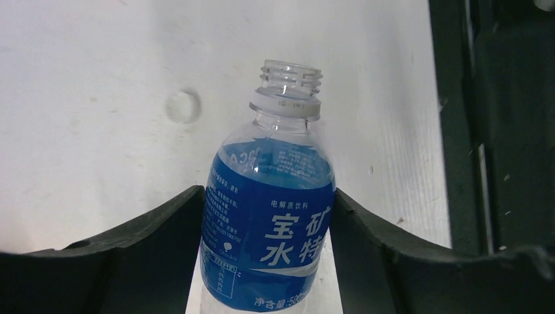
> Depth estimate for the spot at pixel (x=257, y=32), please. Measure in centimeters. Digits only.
25.8
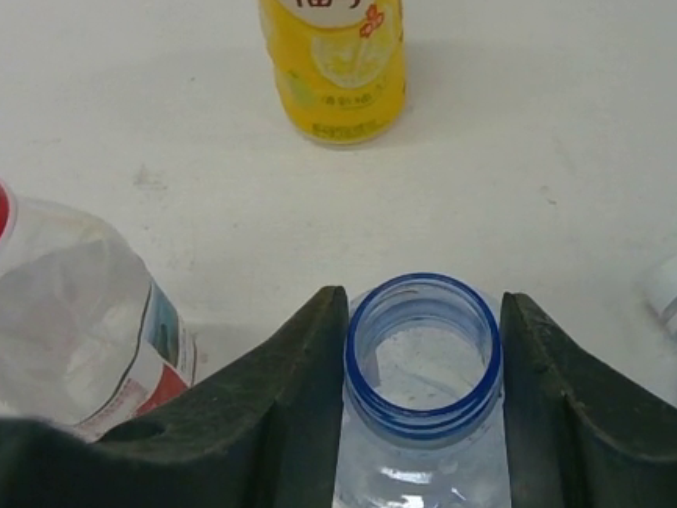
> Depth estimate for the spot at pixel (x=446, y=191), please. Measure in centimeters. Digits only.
34.0
